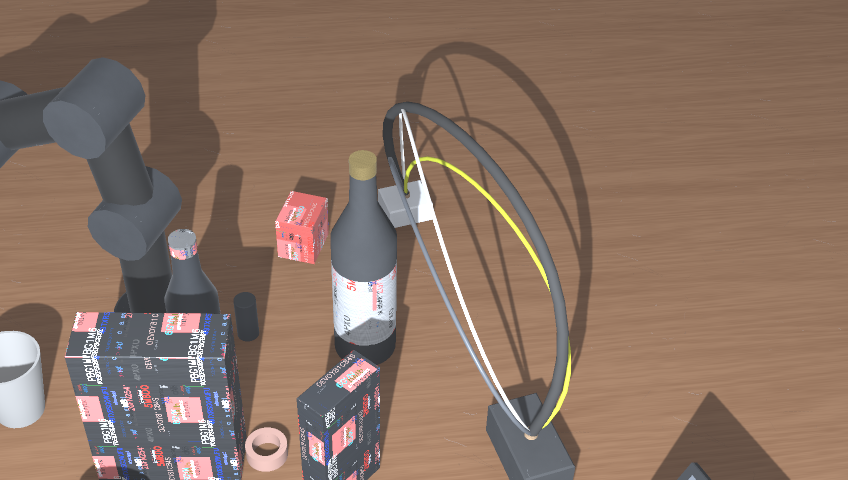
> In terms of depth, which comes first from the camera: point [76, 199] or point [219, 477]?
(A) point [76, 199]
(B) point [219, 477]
(B)
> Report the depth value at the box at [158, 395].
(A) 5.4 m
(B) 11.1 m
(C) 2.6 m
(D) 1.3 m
(D)
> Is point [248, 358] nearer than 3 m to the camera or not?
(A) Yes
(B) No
(A)
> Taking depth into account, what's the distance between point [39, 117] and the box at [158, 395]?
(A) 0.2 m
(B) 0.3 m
(B)
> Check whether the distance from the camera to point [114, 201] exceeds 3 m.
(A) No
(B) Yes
(A)
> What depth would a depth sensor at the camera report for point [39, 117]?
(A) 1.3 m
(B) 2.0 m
(A)
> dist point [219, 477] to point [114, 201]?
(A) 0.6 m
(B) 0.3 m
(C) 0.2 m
(B)
